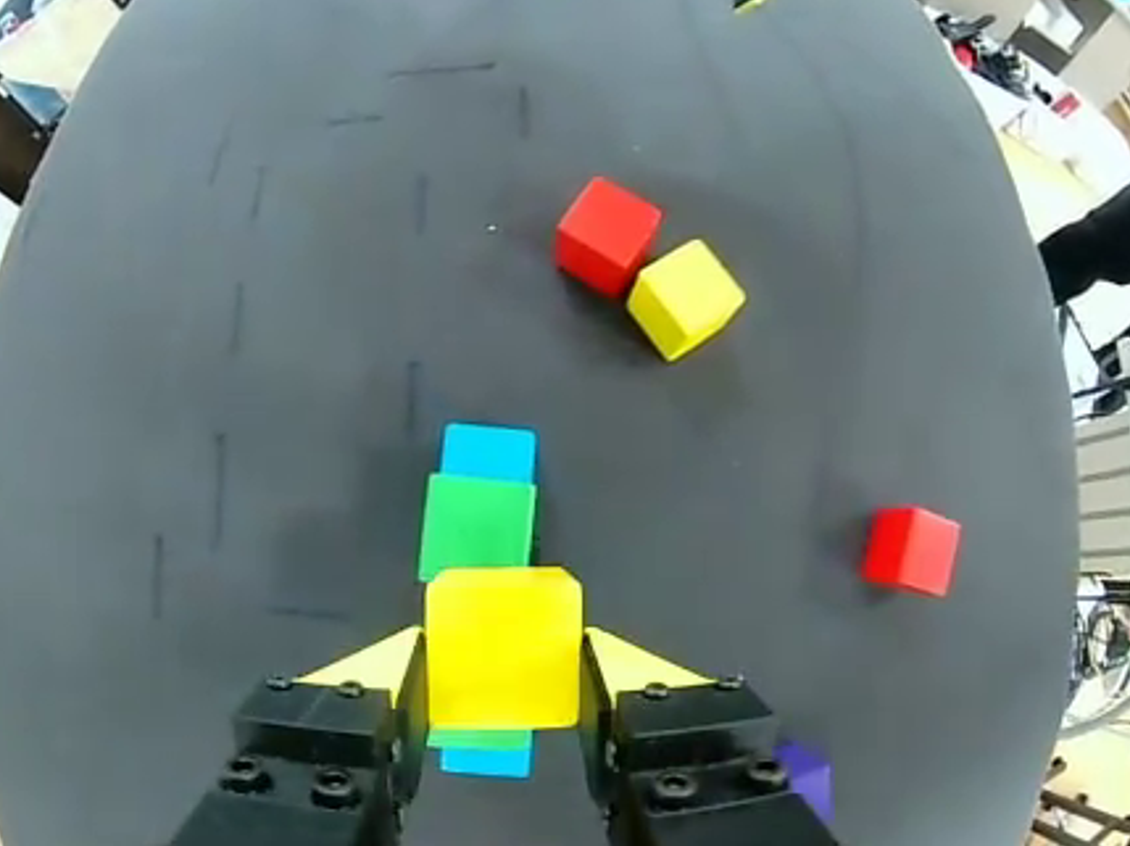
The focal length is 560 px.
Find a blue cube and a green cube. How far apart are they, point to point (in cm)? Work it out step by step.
Blue cube: at (480, 451), depth ≈ 18.1 cm
Green cube: at (480, 520), depth ≈ 14.8 cm
Difference across the image ≈ 1.7 cm
Depth difference = 18.1 − 14.8 = 3.3 cm
Distance = √(difference across the image² + depth difference²) = √(1.7² + 3.3²) = 3.7 cm
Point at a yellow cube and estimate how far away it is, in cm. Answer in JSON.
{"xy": [683, 296], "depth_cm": 18.8}
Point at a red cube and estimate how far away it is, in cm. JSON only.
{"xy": [609, 230], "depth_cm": 19.5}
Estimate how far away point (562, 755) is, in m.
0.19
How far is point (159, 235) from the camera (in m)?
0.24
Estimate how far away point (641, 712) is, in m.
0.08
